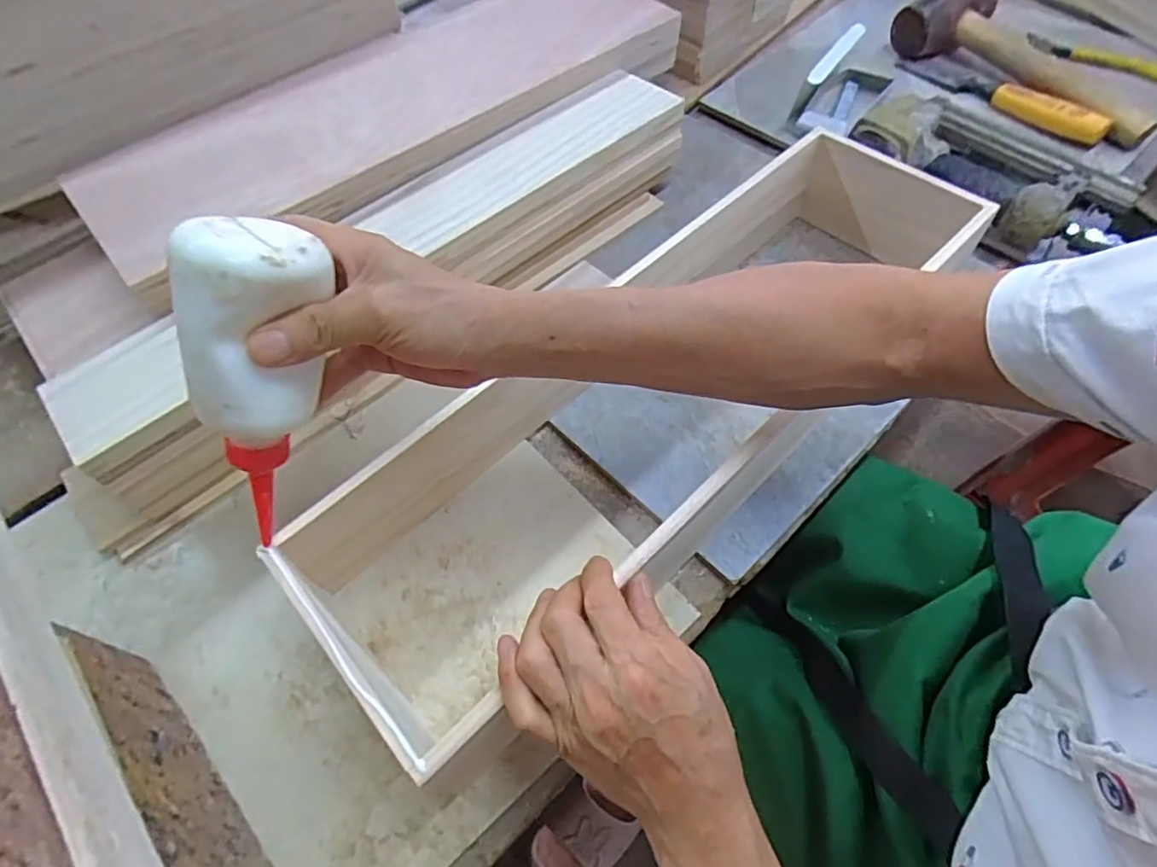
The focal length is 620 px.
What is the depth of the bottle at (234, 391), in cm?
30.2
